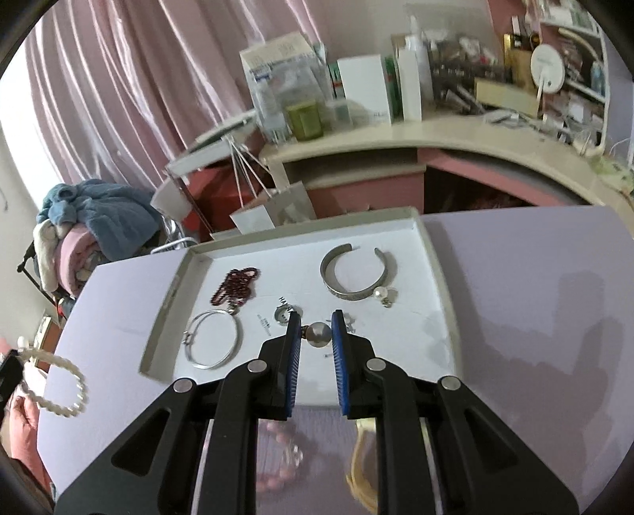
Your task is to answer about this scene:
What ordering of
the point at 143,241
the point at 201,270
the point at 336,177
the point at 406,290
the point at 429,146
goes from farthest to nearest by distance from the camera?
the point at 143,241 → the point at 336,177 → the point at 429,146 → the point at 201,270 → the point at 406,290

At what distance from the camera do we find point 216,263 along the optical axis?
1.018 ft

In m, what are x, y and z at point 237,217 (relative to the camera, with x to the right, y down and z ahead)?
(-0.194, -0.098, 0.576)

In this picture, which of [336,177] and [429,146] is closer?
[429,146]

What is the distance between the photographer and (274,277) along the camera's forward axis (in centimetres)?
26.5

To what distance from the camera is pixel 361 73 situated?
45.1cm

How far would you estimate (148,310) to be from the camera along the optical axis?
28.8 centimetres

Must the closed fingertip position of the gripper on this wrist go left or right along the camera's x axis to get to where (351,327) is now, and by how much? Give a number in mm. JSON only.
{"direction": "right", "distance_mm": 28}

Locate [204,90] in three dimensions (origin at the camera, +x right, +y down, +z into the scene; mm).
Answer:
(-417, -621, 679)

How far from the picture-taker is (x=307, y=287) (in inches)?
9.63

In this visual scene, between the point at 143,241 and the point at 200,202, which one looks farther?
the point at 143,241

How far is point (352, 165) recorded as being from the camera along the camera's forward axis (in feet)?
1.952

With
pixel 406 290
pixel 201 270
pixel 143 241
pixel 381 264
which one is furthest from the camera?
pixel 143 241

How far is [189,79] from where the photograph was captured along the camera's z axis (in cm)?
64.8

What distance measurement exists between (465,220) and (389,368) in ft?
0.798

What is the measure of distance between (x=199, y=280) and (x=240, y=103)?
2.402 feet

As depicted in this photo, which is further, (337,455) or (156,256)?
(156,256)

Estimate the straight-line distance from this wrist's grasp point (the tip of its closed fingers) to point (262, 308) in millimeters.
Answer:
126

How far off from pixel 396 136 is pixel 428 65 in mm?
354

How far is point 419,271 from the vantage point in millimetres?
220

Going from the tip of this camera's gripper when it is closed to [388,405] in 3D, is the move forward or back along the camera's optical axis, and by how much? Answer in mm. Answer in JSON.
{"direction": "back", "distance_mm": 70}

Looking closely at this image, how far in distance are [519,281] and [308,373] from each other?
217 millimetres

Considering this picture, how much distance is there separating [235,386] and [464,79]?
2.982ft

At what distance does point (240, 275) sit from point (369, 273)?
5.73 inches

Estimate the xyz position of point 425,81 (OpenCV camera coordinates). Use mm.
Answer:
(333, -541, 550)

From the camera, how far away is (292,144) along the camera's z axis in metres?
0.561

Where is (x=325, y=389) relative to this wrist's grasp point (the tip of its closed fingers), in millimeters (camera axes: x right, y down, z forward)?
(6, 67, 42)
